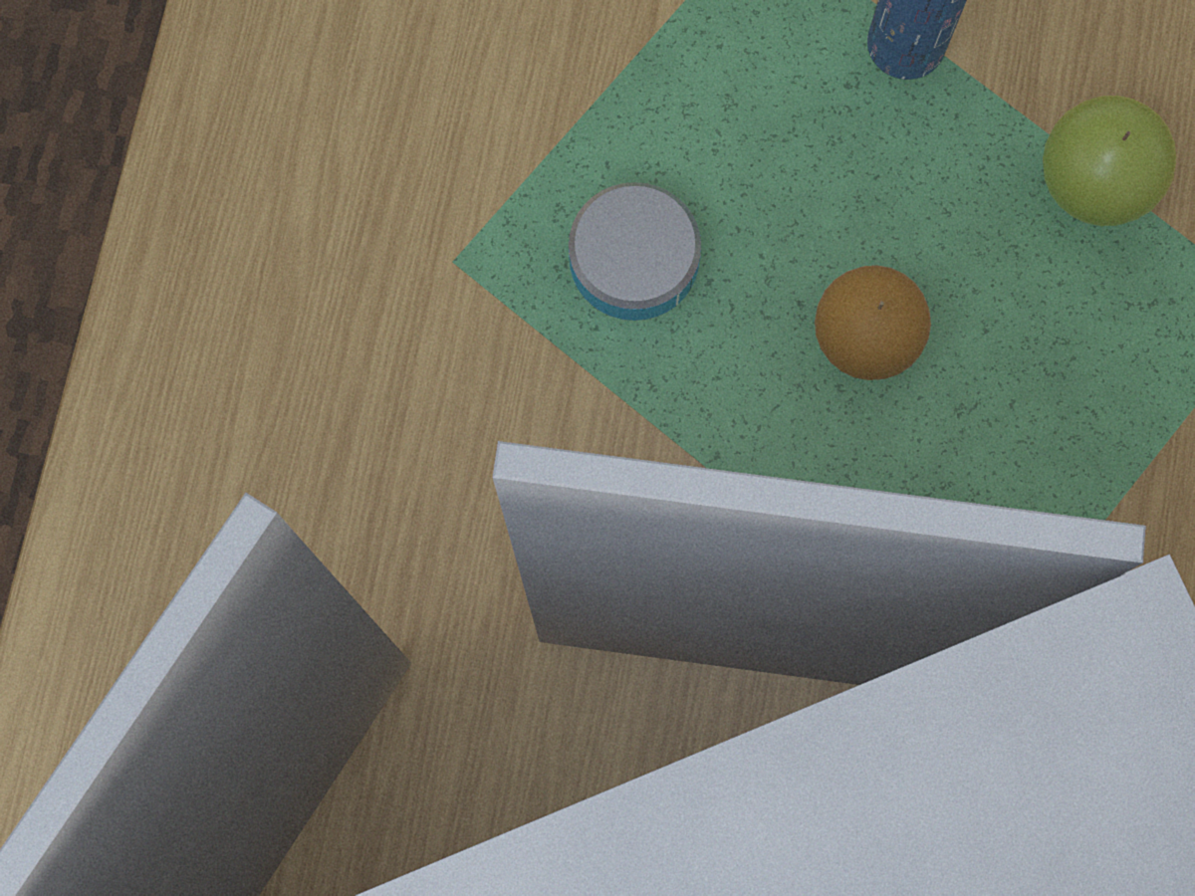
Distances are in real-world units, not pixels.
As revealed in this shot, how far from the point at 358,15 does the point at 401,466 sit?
0.314m

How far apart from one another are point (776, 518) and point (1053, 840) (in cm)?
15.2

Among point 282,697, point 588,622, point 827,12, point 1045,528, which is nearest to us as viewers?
point 1045,528

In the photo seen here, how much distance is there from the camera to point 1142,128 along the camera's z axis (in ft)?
4.016

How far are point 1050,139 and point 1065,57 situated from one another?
0.308 feet

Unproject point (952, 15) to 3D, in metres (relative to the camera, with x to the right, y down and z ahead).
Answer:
(0.221, -0.269, 1.220)

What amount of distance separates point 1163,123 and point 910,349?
0.218m

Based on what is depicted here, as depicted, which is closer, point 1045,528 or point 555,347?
point 1045,528

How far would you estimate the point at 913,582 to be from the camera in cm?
82.9

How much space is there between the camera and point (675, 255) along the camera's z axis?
49.19 inches

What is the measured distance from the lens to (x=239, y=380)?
4.167 feet

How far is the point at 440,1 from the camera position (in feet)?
4.353

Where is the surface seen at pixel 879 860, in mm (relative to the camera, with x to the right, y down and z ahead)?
(100, 147, 696)

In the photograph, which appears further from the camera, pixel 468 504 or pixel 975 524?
pixel 468 504

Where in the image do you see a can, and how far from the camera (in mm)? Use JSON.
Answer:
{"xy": [634, 251], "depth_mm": 1250}

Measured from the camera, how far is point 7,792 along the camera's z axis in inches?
47.79

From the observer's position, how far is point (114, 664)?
1.231m

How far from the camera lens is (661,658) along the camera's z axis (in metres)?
1.227
